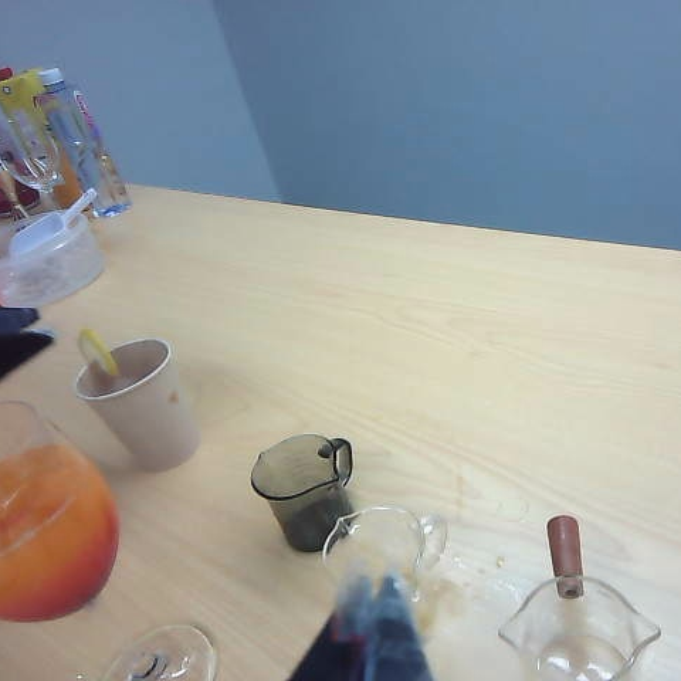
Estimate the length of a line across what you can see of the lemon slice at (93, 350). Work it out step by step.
Physical span ≈ 4.4 cm
Edge pixels: (80, 330), (110, 375)
Span in pixels = √((110 − 80)² + (375 − 330)²) = 54 px
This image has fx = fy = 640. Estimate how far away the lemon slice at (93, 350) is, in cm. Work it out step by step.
Distance from the camera = focal length × physical span ÷ span in pixels = 640 × 4.4 ÷ 54 = 52.1 cm
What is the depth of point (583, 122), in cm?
157.9
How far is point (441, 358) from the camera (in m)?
0.607
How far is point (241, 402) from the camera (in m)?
0.610
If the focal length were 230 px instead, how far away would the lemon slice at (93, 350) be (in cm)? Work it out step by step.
Distance from the camera = focal length × physical span ÷ span in pixels = 230 × 4.4 ÷ 54 = 18.7 cm
